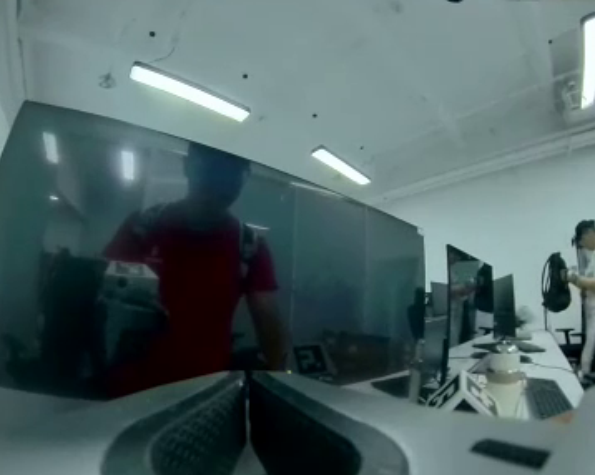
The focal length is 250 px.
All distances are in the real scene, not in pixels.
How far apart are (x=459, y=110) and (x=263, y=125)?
2.691 m

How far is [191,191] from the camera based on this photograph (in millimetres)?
248

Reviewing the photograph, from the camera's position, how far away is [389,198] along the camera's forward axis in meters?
4.439

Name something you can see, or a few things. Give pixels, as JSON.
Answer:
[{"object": "monitor", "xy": [175, 269]}]

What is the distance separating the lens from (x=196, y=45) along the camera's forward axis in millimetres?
2093

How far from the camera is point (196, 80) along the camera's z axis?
249.3cm

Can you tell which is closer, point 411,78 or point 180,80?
point 180,80

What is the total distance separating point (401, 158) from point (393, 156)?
0.162 m

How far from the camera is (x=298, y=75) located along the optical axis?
2.644 metres

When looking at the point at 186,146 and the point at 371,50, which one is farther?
the point at 371,50

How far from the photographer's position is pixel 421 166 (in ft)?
13.652

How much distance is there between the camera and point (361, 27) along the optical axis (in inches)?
82.01

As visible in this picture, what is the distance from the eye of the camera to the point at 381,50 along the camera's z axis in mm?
2335

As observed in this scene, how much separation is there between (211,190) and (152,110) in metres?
3.426

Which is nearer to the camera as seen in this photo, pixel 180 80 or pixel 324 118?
pixel 180 80

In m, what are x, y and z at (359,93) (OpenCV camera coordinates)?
(0.824, -1.769, 2.934)

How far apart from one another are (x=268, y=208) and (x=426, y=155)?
457.4cm

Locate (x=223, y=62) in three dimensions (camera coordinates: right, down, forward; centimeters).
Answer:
(-72.4, -193.6, 234.4)
